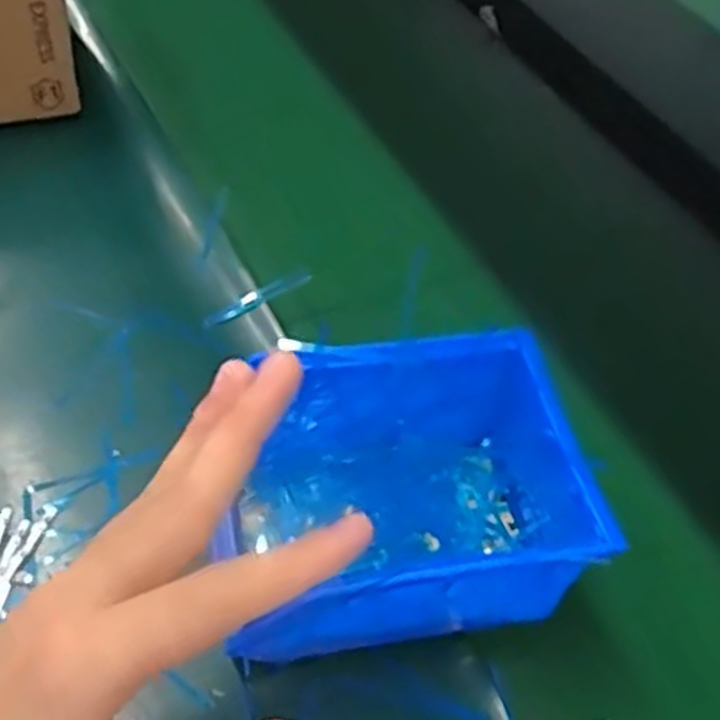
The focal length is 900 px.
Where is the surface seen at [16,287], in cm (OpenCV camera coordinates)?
(-18.3, -3.9, 47.6)

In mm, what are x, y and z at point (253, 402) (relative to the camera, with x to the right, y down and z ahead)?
(-30, 12, 252)

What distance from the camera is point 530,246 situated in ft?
2.29

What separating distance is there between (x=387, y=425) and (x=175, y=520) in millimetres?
158

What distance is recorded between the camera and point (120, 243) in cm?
50.4

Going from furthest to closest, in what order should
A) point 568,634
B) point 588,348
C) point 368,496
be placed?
point 588,348 > point 568,634 > point 368,496

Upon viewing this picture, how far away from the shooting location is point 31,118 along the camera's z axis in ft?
1.81

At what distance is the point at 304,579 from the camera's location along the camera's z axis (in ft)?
0.82

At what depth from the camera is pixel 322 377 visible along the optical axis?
1.199 ft

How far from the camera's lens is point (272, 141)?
0.80 m

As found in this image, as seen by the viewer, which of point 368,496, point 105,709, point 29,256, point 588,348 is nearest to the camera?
point 105,709

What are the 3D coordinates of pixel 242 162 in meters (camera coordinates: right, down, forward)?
(-0.107, -0.179, 0.816)

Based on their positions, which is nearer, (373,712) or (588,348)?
(373,712)

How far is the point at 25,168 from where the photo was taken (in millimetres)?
546

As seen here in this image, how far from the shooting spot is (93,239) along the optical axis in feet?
1.66

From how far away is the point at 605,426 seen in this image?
2.071 ft

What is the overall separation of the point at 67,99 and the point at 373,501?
13.24 inches

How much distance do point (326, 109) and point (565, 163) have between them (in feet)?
0.75

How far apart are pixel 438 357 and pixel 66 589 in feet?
0.61

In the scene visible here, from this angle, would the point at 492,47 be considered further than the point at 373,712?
Yes

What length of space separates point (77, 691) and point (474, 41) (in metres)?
0.66

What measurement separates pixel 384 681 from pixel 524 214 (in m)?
0.44

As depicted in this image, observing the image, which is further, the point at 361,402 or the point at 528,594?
the point at 361,402
